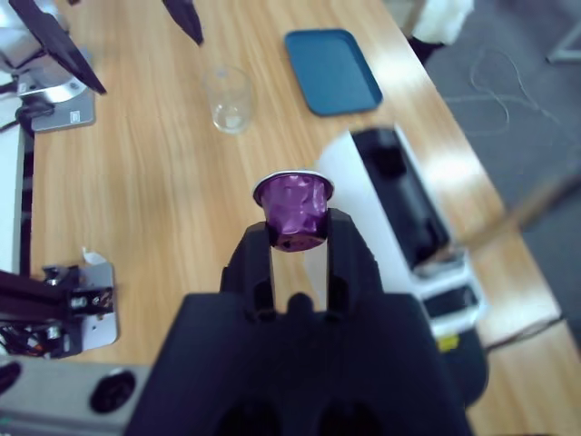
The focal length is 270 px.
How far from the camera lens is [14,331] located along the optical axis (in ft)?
1.000

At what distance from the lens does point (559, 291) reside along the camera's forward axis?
1.373 metres

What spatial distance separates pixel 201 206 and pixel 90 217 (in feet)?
0.539

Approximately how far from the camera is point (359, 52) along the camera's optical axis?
1.997 ft

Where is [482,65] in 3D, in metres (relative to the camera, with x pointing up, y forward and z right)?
(1.180, 1.895, 1.320)

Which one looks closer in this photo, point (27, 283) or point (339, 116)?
point (27, 283)

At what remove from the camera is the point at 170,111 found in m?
0.496

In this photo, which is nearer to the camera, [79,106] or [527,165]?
[79,106]

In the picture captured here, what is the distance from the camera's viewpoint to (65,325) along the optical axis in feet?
1.079

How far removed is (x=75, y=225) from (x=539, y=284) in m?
0.782

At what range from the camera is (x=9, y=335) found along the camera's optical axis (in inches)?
11.97

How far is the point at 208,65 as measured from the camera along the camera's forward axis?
546mm

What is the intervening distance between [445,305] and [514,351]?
0.356m

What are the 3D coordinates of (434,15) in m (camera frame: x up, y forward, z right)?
(1.079, 1.327, 0.685)

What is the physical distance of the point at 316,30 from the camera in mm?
624

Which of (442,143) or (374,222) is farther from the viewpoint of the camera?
(442,143)

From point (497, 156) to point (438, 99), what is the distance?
1362mm
